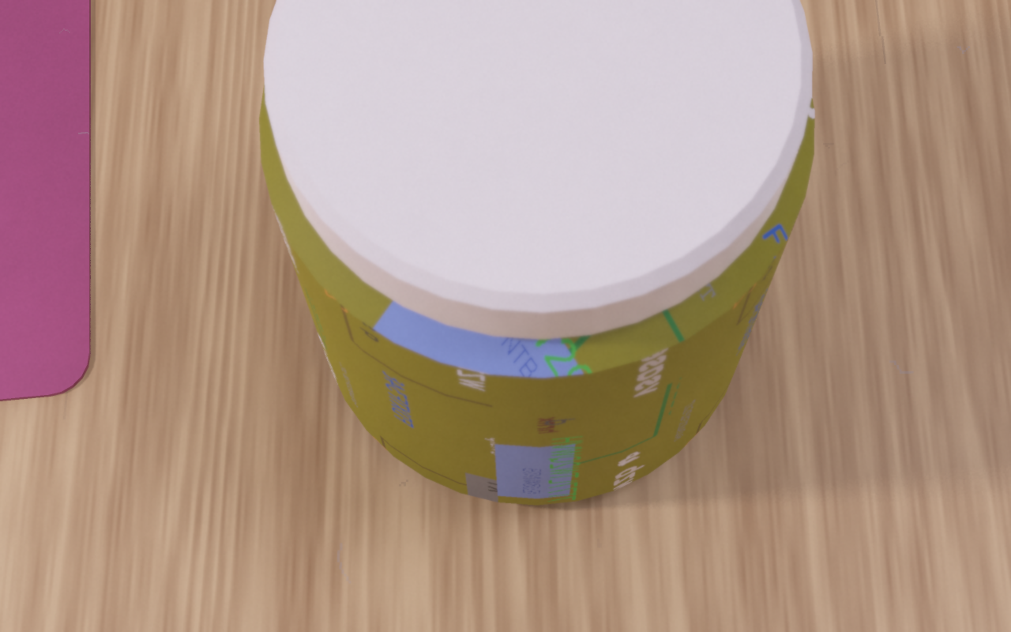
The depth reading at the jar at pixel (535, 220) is 21.7 centimetres.
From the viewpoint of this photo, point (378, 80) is 22.6 centimetres away.
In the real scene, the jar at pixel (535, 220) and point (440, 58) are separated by 3.0 centimetres, point to point.
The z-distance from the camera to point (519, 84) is 22.5 centimetres.
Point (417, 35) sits 22.8 centimetres from the camera.
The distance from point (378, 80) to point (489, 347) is 4.3 centimetres.
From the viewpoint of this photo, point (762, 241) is 23.5 centimetres away.
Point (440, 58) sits 22.7 centimetres from the camera.
